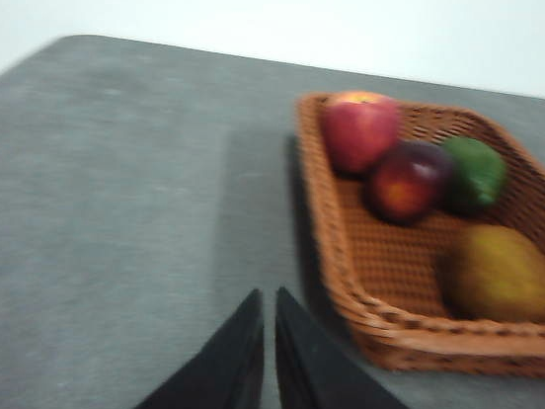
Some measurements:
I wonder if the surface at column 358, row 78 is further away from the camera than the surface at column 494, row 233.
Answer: Yes
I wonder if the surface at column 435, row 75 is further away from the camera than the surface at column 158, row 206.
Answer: Yes
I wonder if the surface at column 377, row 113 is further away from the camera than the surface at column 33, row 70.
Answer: No
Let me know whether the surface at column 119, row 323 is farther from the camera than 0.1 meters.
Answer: Yes
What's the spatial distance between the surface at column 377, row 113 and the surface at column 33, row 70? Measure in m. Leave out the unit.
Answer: 0.409
